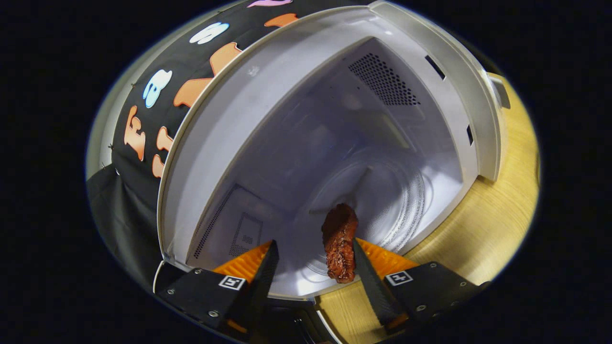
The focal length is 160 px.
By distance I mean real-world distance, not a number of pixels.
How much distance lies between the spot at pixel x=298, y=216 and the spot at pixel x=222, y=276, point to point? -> about 25.2 centimetres
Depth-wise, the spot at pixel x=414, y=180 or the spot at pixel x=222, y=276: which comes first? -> the spot at pixel x=222, y=276
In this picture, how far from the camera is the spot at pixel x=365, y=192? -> about 22.2 centimetres
